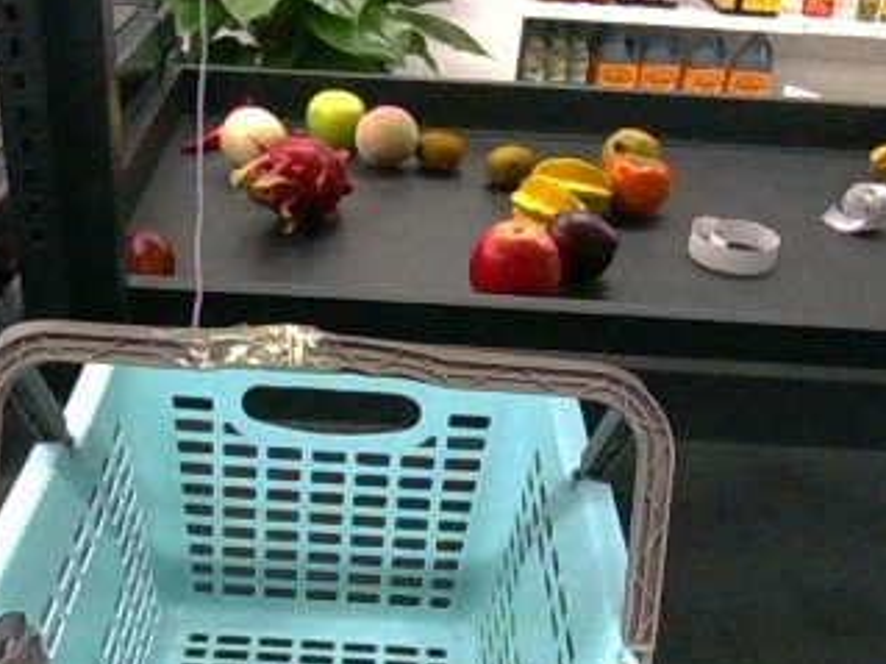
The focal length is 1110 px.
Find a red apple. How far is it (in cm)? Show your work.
Pixel: (512, 256)
Edge pixels: (470, 258), (559, 258)
Size in pixels = 559 - 470 = 89 px
Real size ≈ 9.5 cm
Depth = focal length * real size / size in pixels = 1110 * 9.5 / 89 = 118.5 cm
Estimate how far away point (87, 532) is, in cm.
58.8
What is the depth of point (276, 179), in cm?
131.1
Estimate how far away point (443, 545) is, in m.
0.736
